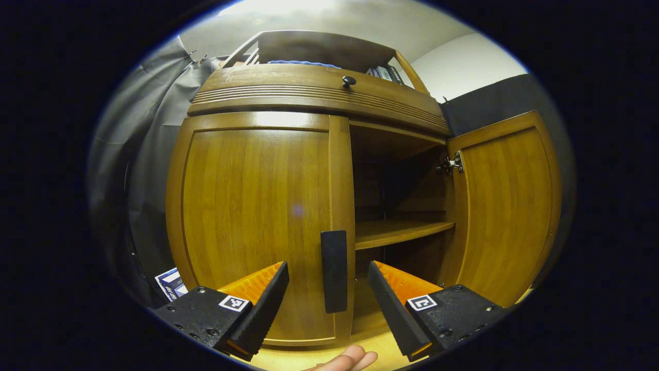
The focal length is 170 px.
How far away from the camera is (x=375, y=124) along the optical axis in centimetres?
25.9

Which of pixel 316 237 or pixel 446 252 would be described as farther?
pixel 446 252

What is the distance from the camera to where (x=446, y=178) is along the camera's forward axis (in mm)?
324

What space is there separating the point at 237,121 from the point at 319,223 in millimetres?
197

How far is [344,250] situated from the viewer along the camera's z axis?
0.561ft

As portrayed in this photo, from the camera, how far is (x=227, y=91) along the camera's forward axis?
0.626ft

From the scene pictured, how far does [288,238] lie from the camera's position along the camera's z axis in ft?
0.62

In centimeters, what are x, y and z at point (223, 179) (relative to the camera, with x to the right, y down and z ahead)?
(-13.1, -1.3, 17.8)

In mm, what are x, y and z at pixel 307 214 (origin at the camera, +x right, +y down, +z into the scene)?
(-26, 36, 201)

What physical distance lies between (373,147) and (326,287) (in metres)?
0.34

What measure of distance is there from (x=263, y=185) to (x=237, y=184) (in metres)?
0.03

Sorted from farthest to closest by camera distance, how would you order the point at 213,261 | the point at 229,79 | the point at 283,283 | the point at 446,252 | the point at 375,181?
1. the point at 375,181
2. the point at 446,252
3. the point at 229,79
4. the point at 213,261
5. the point at 283,283

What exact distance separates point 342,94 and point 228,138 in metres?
0.20

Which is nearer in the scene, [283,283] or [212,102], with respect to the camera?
[283,283]

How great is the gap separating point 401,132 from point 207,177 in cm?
33.1

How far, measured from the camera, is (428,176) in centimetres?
38.6

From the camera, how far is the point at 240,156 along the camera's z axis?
0.615 ft

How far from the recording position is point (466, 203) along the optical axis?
26.1 centimetres

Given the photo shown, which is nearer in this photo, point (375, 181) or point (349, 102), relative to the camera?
point (349, 102)

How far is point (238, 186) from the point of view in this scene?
183 millimetres

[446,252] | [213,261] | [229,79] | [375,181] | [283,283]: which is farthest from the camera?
[375,181]

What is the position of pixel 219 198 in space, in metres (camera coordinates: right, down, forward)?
(-0.136, 0.015, 0.173)

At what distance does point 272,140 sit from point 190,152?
124 millimetres
